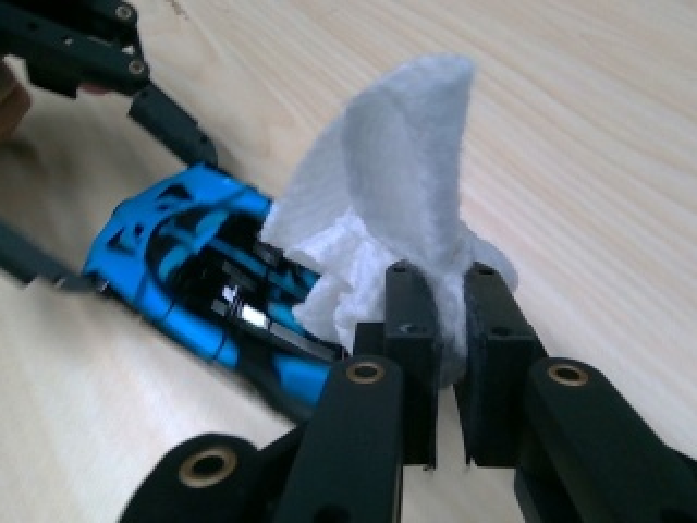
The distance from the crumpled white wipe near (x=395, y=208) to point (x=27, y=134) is 25.1 centimeters.
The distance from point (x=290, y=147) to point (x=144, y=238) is 8.4 centimeters.
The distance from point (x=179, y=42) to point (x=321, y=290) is 24.4 centimeters.
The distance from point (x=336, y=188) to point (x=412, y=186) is 3.4 centimeters.
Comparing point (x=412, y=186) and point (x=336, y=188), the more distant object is point (x=336, y=188).
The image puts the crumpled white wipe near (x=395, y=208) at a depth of 10.6 centimeters.
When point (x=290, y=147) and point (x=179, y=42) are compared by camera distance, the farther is point (x=179, y=42).
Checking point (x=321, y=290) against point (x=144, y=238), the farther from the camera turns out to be point (x=144, y=238).
